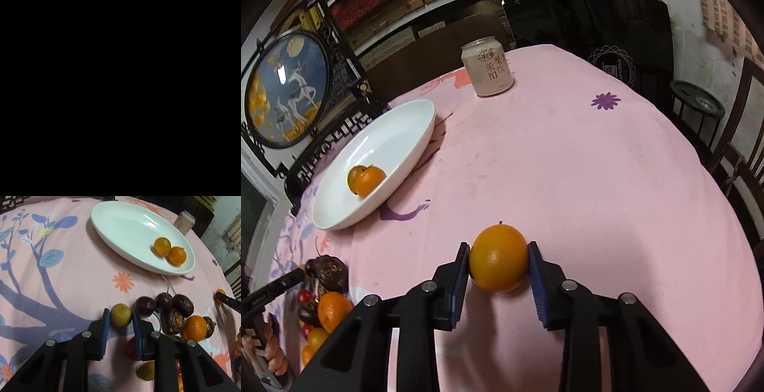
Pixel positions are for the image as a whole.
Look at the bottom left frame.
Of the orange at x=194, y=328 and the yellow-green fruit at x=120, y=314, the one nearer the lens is the yellow-green fruit.
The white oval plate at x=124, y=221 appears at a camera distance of 257 millimetres.
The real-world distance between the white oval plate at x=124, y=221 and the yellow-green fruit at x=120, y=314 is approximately 241 millimetres.
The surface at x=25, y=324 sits 99 millimetres from the camera.
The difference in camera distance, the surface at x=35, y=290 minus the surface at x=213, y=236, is -960 millimetres.
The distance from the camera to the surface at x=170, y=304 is 156 millimetres.
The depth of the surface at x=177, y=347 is 67 millimetres.
